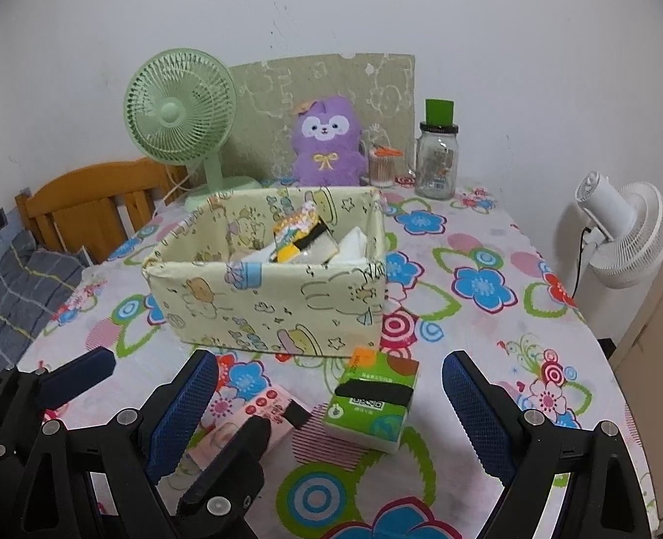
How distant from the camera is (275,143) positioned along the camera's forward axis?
641 millimetres

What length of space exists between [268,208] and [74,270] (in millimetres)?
873

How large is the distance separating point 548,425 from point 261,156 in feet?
2.33

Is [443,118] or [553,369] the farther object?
[443,118]

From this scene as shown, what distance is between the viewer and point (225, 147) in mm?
653

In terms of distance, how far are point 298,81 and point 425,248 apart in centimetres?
45.6

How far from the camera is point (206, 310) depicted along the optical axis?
0.23 m

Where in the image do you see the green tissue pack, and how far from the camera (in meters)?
(374, 401), 0.190 meters

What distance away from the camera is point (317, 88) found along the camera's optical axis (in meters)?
0.56

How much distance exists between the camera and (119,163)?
649mm

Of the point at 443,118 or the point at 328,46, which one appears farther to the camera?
the point at 328,46

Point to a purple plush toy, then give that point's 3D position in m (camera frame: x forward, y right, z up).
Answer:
[327, 144], at (0.523, -0.007, 0.230)

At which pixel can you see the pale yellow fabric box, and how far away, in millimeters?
(283, 303), 217 millimeters

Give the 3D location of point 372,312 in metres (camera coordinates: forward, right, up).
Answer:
(0.215, 0.030, -0.031)

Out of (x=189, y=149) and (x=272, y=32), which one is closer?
(x=189, y=149)

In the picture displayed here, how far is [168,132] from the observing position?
1.362 ft

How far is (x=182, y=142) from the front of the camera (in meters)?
0.43

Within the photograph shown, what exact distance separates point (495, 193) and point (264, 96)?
1.933 ft

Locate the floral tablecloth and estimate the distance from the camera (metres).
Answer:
(479, 342), 0.252 metres

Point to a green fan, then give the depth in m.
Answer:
(180, 107), 0.391 m

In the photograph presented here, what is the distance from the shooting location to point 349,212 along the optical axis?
326 millimetres

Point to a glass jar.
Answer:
(435,161)

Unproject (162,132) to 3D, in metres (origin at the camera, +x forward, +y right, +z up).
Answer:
(0.415, -0.285, 0.232)
